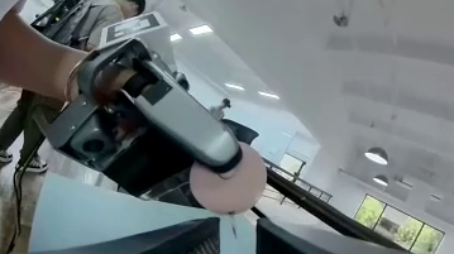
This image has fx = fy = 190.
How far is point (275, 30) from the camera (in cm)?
289.8
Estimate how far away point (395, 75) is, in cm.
298.9
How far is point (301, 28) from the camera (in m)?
3.146
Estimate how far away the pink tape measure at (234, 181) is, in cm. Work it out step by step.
Physical size ≈ 5.2 cm
Endpoints: (194, 198), (264, 169)
Size in the image = √((264 - 194)² + (198 - 169)²) = 76 px
Depth = focal length · physical size / size in the image = 190 · 5.2 / 76 = 13.0 cm
